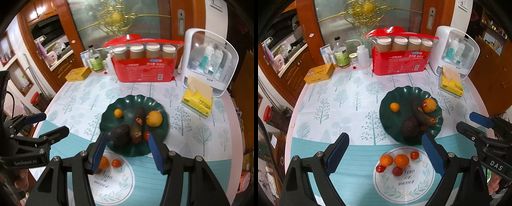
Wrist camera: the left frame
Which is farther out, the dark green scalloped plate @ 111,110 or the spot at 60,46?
The spot at 60,46
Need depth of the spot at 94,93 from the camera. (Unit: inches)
Approx. 19.2 in
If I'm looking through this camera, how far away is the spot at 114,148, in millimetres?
Approx. 289 mm
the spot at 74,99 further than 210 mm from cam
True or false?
True
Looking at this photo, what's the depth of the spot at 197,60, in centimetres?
Approx. 34.5 cm
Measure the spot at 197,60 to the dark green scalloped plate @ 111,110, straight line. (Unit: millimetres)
Approx. 478 mm
